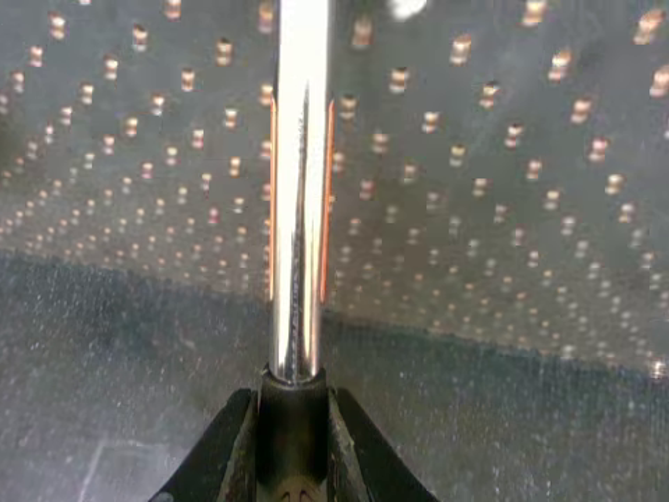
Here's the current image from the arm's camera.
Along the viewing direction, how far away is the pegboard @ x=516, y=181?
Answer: 16.5 centimetres
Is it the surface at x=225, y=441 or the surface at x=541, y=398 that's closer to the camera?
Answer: the surface at x=225, y=441
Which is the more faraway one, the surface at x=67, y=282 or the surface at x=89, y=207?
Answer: the surface at x=67, y=282
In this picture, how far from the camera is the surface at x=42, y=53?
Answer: 14.3 centimetres
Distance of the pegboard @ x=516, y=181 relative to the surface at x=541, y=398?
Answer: 17.2 centimetres
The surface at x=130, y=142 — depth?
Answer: 17.7 centimetres
